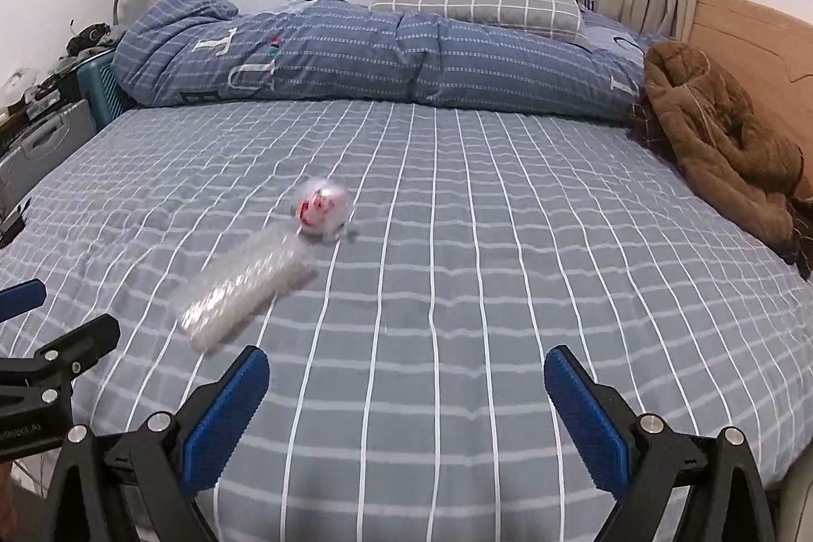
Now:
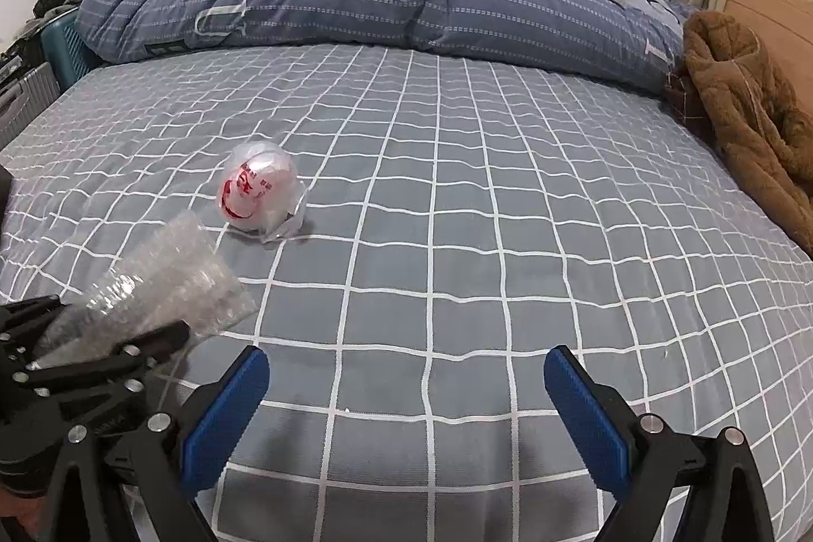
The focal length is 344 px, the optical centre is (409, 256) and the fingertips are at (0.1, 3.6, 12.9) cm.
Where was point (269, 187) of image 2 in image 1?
[333, 205]
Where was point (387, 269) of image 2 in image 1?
[405, 259]
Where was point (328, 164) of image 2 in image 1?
[360, 196]
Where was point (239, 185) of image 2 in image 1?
[314, 204]
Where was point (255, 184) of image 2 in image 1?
[325, 203]
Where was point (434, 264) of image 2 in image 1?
[434, 256]
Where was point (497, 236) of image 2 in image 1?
[475, 239]
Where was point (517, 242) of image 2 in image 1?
[489, 244]
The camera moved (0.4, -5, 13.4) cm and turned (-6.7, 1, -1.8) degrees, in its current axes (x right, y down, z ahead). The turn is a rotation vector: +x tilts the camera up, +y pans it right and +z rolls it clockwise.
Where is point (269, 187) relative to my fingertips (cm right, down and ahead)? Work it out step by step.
Same point in image 1: (333, 205)
Lens distortion: too large to triangulate
Depth ≈ 19.1 cm
Right of the camera ≈ -8.4 cm
Down from the camera ≈ -4.2 cm
Offset = (right, down, depth) − fingertips = (-8.4, -4.2, 19.1) − (0.1, 3.6, 12.9) = (-8.5, -7.8, 6.2) cm
Would closing now pinch that exact spot? no
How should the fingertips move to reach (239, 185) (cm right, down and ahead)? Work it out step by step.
Same point in image 1: (314, 204)
Lens distortion: too large to triangulate
Depth ≈ 18.3 cm
Right of the camera ≈ -10.1 cm
Down from the camera ≈ -4.2 cm
Offset = (right, down, depth) − fingertips = (-10.1, -4.2, 18.3) − (0.1, 3.6, 12.9) = (-10.2, -7.8, 5.4) cm
Would closing now pinch that exact spot? no
